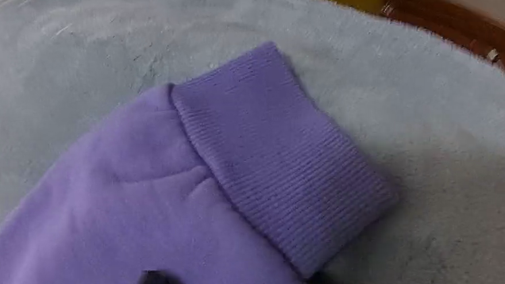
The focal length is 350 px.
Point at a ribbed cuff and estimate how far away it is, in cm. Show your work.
Location: (282, 161)
Edges: (226, 194), (323, 113)
Apparent size = √((323 − 226)² + (194 − 113)²) = 126 px
True size ≈ 4.4 cm
Depth = focal length × true size ÷ apparent size = 350 × 4.4 ÷ 126 = 12.2 cm
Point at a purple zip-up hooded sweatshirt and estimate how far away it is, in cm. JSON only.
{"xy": [222, 182], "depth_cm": 11.7}
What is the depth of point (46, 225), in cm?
14.7
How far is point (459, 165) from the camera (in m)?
0.103
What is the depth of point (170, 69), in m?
0.159
